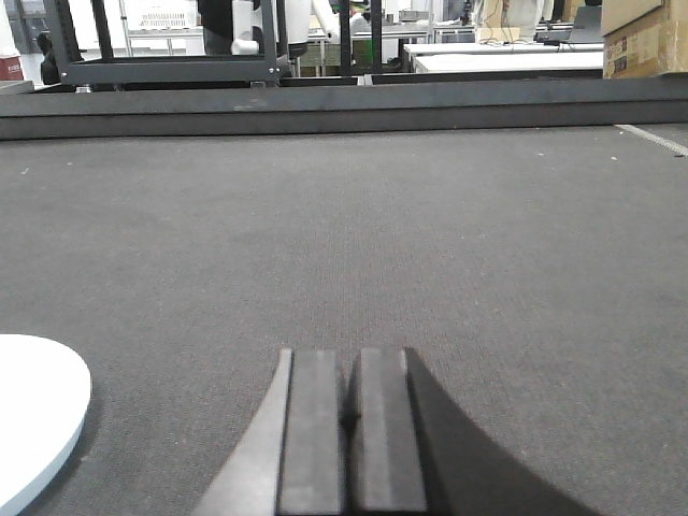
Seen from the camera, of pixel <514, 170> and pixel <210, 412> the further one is pixel <514, 170>.
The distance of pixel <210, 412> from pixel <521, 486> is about 26.6cm.
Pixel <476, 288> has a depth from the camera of 43.4cm.
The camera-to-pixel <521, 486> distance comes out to 7.1cm.
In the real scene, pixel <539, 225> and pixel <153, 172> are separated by 52.0cm, point to point.
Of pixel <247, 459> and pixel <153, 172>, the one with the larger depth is pixel <153, 172>.
